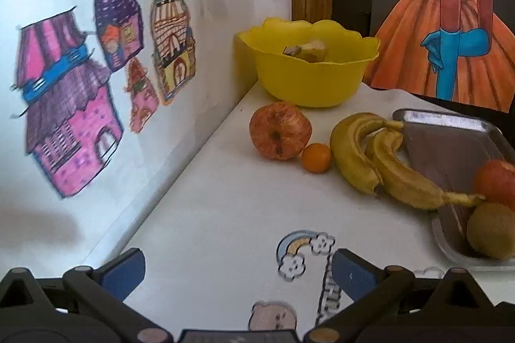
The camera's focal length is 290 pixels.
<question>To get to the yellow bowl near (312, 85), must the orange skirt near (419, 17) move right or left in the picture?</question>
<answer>left</answer>
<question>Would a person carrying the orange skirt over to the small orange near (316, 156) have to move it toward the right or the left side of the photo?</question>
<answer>left</answer>
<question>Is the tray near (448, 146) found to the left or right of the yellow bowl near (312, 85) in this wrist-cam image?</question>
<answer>right</answer>
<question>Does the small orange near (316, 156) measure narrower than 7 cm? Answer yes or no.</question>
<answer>yes</answer>
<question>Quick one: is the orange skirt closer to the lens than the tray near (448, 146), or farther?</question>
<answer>farther</answer>
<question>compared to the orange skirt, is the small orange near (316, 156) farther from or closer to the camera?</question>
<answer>closer</answer>
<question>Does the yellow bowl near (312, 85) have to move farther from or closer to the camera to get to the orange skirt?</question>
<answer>farther</answer>
